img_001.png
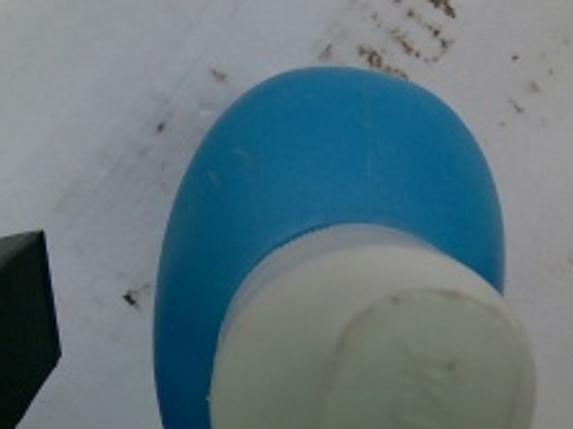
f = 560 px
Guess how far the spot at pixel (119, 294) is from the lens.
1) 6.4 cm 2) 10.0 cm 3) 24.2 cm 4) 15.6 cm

3

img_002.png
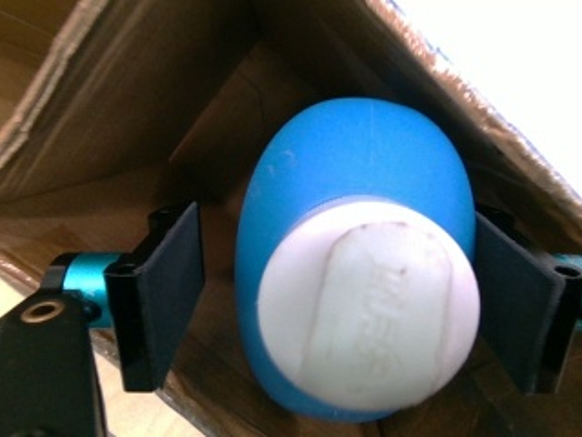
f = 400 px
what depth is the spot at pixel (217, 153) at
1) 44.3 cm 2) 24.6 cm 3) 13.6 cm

2

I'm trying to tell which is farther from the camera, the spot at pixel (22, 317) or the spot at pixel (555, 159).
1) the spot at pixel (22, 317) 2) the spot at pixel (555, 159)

2

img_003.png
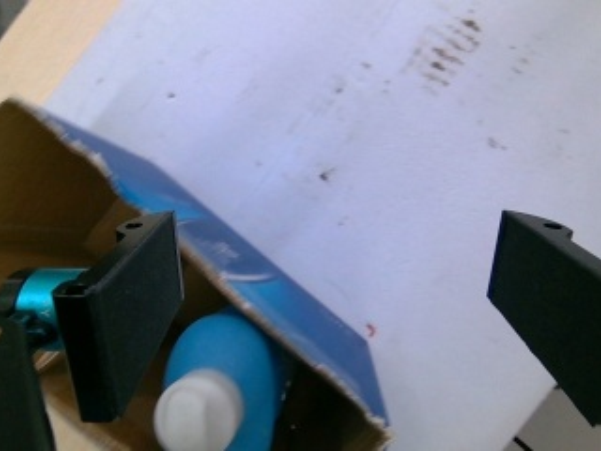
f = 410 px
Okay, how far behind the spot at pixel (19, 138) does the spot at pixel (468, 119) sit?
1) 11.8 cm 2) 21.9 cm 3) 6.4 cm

1

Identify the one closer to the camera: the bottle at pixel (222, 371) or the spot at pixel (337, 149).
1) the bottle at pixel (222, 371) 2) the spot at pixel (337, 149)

1

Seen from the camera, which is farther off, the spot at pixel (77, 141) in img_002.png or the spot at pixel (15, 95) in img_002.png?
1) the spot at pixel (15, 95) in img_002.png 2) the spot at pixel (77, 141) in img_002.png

1

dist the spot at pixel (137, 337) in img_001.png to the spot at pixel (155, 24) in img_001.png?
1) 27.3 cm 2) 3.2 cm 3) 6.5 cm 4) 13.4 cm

4

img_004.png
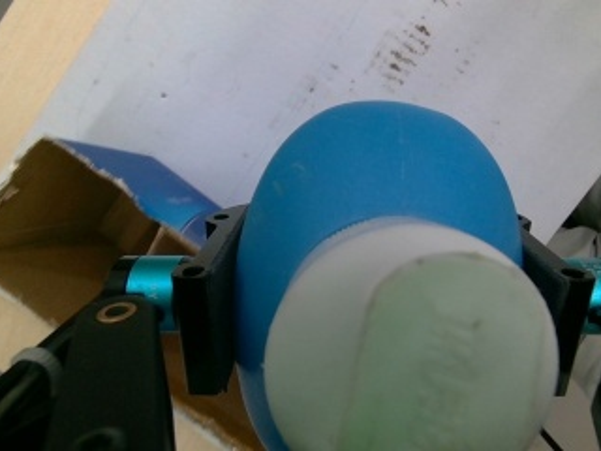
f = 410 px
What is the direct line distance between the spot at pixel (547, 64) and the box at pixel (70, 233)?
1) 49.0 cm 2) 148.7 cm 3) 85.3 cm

1

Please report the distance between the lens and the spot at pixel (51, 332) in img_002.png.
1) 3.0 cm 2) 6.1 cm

2

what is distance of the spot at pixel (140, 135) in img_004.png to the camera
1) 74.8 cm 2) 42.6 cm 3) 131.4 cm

2

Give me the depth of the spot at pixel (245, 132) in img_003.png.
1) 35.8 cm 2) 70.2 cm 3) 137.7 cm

1

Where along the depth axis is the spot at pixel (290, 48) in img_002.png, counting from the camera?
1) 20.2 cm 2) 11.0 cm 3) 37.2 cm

1

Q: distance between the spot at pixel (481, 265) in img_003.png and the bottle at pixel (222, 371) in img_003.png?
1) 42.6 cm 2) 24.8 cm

2

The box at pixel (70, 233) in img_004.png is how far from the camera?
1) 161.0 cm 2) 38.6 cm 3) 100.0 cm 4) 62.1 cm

2

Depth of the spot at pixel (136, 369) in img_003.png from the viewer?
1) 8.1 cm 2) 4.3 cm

1

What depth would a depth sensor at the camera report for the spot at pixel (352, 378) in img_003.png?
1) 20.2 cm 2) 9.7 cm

1

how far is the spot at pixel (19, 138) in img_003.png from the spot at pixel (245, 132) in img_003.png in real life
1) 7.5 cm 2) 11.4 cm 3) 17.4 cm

3

